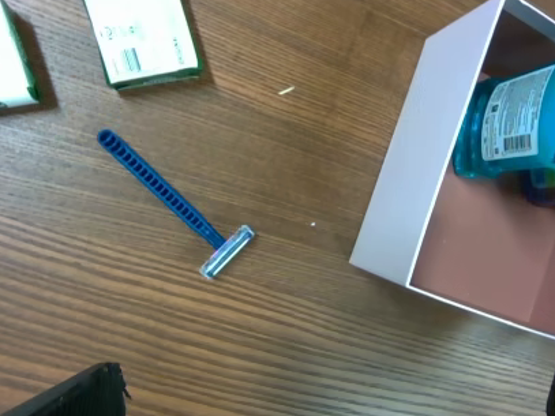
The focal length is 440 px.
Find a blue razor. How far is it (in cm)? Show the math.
Pixel: (227, 247)
Endpoints: (102, 131), (232, 257)
Apparent size = √((232 - 102)² + (257 - 131)²) = 181 px
Physical size ≈ 11.4 cm
Depth = focal length × physical size / apparent size = 440 × 11.4 / 181 = 27.7 cm
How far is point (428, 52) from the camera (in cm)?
33.8
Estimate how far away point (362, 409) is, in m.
0.354
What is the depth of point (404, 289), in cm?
35.9
